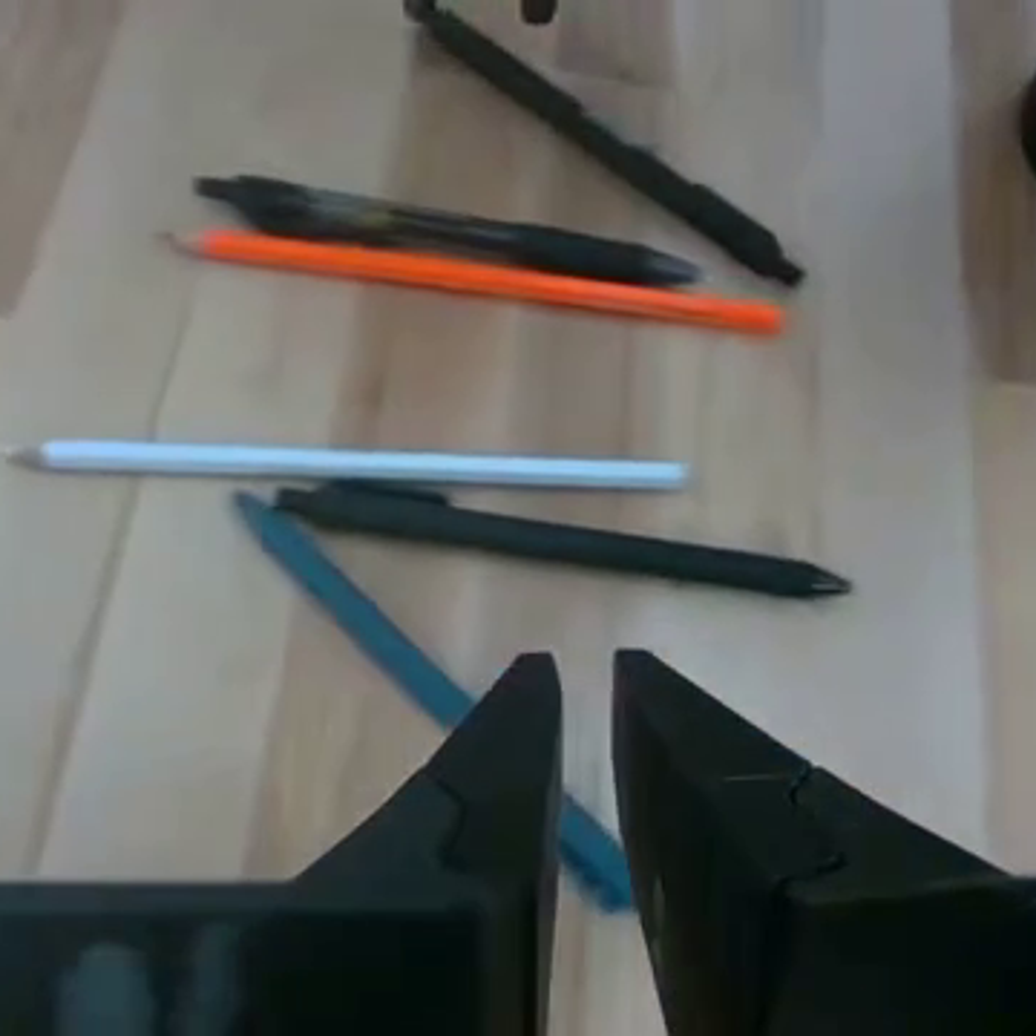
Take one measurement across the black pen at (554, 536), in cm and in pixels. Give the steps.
True span ≈ 14.6 cm
Opposite edges: (278, 495), (845, 580)
Span in pixels = √((845 - 278)² + (580 - 495)²) = 573 px
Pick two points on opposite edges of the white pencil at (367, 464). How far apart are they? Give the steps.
True span ≈ 17.3 cm
Opposite edges: (10, 453), (685, 475)
Span in pixels = √((685 - 10)² + (475 - 453)²) = 675 px
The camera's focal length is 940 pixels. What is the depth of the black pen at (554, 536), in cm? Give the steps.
Depth = focal length · true span / span in pixels = 940 · 14.6 / 573 = 24.0 cm
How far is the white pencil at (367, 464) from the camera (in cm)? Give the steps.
Depth = focal length · true span / span in pixels = 940 · 17.3 / 675 = 24.1 cm
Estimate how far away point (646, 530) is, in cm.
24.4
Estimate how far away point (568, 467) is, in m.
0.243
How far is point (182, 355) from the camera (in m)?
0.247
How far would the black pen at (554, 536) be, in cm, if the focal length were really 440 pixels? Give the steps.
Depth = focal length · true span / span in pixels = 440 · 14.6 / 573 = 11.2 cm
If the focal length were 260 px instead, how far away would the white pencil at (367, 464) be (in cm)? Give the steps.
Depth = focal length · true span / span in pixels = 260 · 17.3 / 675 = 6.7 cm
